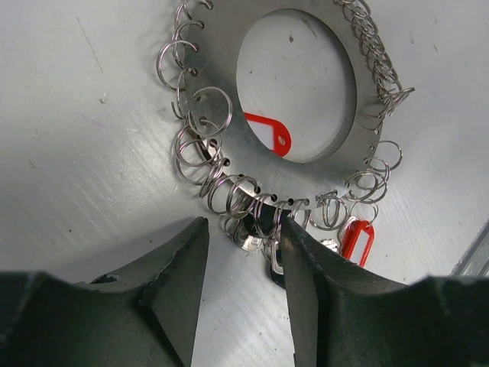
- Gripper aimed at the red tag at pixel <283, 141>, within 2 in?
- yes
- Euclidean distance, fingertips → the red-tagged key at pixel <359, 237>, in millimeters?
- roughly 93 mm
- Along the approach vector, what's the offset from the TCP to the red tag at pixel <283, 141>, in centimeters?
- roughly 4.8 cm
